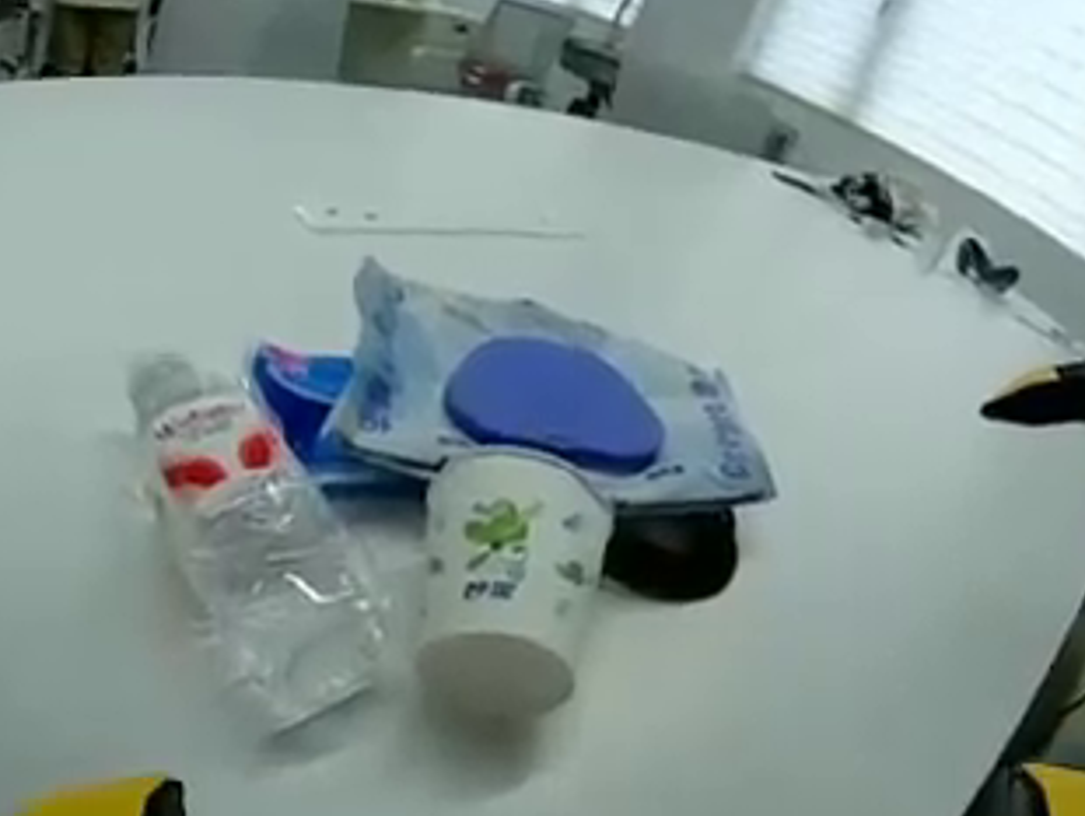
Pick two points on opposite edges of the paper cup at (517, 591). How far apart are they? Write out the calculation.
Physical span ≈ 5.6 cm
Endpoints: (427, 584), (591, 597)
Apparent span = √((591 - 427)² + (597 - 584)²) = 165 px
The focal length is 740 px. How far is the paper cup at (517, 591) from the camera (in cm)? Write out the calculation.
Depth = focal length · physical span / apparent span = 740 · 5.6 / 165 = 25.1 cm
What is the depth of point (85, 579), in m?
0.229
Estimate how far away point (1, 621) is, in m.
0.198
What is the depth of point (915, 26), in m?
2.211
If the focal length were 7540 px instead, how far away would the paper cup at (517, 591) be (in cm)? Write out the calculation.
Depth = focal length · physical span / apparent span = 7540 · 5.6 / 165 = 255.9 cm
